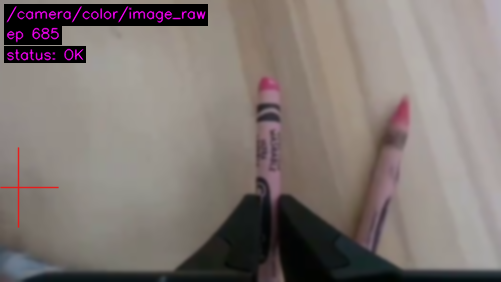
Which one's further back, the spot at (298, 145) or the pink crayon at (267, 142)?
spot at (298, 145)
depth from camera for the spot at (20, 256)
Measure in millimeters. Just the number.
110
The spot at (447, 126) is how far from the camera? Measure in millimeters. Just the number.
137
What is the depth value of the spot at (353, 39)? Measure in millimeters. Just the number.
139
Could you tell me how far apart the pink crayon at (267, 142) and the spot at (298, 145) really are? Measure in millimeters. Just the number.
32
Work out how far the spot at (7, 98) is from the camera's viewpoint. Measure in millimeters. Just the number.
122
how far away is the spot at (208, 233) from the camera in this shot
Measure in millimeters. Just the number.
122
